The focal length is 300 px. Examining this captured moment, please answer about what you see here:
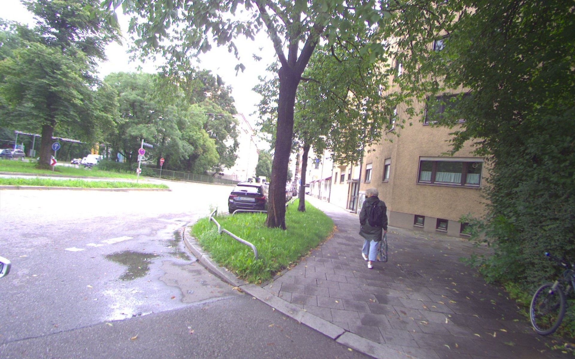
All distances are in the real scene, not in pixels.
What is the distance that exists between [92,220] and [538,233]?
9.47 m

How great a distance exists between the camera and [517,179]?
5949 mm

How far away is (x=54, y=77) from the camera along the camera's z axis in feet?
71.1

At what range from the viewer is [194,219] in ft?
33.9

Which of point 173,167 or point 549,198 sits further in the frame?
point 173,167

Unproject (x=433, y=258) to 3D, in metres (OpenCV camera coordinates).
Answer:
(3.82, 1.80, 7.81)

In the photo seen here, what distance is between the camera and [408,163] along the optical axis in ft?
48.0

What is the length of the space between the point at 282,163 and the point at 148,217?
15.2 ft

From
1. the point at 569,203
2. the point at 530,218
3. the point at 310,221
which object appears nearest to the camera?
the point at 569,203

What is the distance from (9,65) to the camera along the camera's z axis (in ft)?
80.2

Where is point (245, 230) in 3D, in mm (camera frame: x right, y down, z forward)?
(-1016, 972, 6951)

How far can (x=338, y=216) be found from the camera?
17.7 meters

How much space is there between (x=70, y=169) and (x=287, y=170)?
29.6 meters

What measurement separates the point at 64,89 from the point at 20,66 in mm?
6894

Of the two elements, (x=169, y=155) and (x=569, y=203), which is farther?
(x=169, y=155)

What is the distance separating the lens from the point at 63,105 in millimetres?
23417

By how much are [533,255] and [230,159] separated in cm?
6100

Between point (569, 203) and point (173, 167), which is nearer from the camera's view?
point (569, 203)

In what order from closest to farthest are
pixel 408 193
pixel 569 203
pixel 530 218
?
pixel 569 203 < pixel 530 218 < pixel 408 193

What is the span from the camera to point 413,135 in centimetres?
1453

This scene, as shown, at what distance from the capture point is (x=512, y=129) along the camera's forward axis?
6150 millimetres

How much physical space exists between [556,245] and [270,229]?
5.57 m

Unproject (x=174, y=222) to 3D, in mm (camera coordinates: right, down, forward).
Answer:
(-3492, 1037, 9045)
